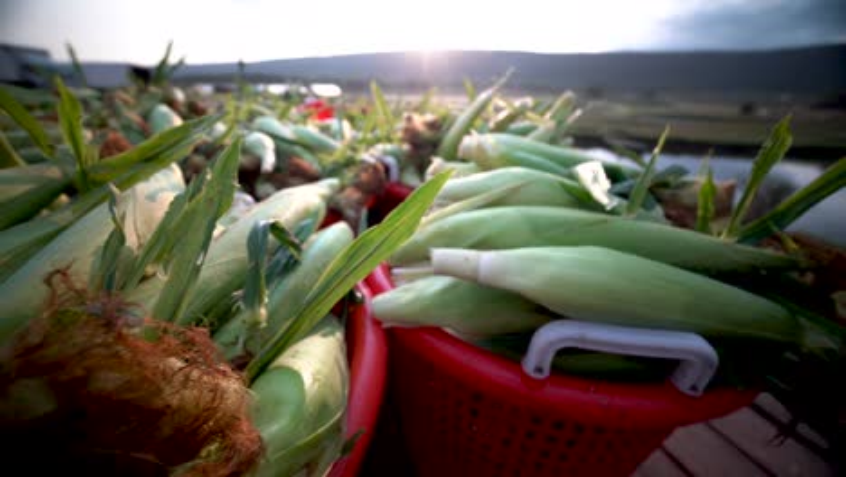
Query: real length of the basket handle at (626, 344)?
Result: Probably 0.110 meters.
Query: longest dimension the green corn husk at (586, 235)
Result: I make the green corn husk at (586, 235) about 0.290 meters.
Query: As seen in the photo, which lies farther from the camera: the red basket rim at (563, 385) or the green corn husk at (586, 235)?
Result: I think the green corn husk.
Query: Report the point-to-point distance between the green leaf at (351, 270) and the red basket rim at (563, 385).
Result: ~0.148 meters
